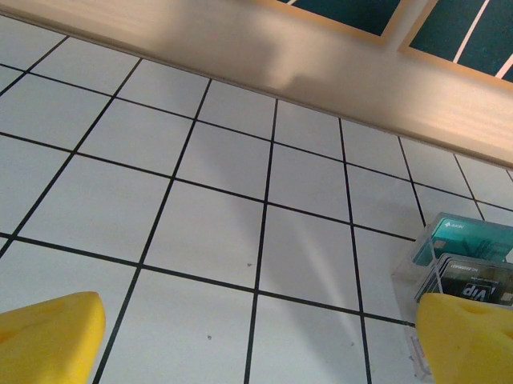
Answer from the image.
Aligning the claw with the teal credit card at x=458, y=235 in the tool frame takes 18.2 centimeters right and 8.8 centimeters down.
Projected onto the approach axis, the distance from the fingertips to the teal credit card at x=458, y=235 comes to 17.0 centimeters.
